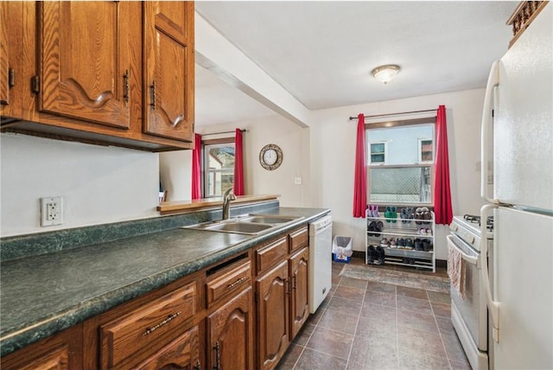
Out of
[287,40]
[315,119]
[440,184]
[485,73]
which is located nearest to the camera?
[287,40]

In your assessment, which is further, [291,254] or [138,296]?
[291,254]

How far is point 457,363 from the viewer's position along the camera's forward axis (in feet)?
5.55

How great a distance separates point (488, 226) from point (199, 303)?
1.82 meters

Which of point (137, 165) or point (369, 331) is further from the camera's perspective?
point (369, 331)

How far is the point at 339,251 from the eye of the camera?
151 inches

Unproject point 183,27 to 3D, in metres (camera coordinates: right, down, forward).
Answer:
(-0.51, -0.87, 1.38)

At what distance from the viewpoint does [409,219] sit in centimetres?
364

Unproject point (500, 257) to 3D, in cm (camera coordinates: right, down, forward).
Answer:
(94, 30, 104)

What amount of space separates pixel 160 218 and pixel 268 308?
852 mm

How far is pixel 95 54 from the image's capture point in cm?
96

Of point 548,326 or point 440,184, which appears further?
point 440,184

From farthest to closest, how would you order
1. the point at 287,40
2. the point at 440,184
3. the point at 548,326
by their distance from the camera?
the point at 440,184, the point at 287,40, the point at 548,326

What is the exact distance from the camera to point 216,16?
1874 mm

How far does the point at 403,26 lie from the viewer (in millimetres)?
2045

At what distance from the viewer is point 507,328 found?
0.98 metres

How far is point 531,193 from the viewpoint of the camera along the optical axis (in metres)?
0.79

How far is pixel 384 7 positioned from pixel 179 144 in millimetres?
1751

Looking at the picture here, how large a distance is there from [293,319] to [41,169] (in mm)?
1719

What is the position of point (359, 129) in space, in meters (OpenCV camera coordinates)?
(1.31, -0.88, 3.93)

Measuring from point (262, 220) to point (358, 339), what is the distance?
1.24 m

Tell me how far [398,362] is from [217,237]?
152 cm

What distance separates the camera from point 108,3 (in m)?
1.01
